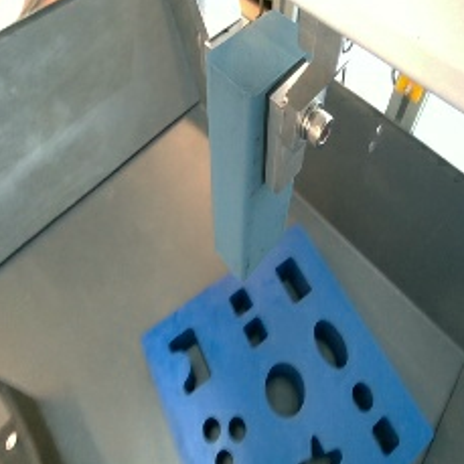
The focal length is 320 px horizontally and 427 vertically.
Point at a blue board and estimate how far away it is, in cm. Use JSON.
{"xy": [274, 371], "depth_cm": 36.7}
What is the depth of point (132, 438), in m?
0.36
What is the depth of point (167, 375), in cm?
34.3
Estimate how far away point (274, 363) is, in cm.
34.8
